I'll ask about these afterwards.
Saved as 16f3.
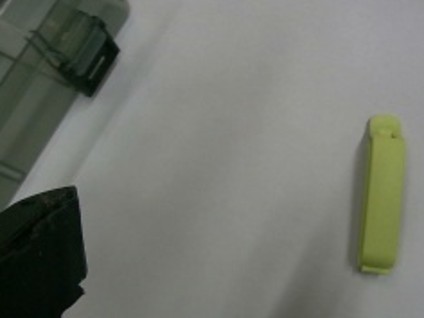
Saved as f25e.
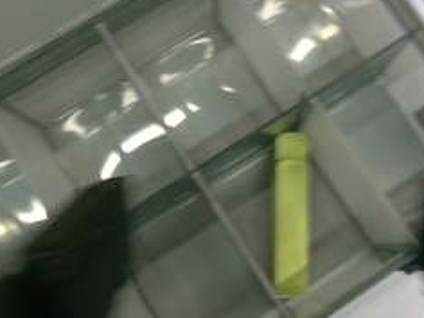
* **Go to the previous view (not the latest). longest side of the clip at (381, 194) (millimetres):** 65
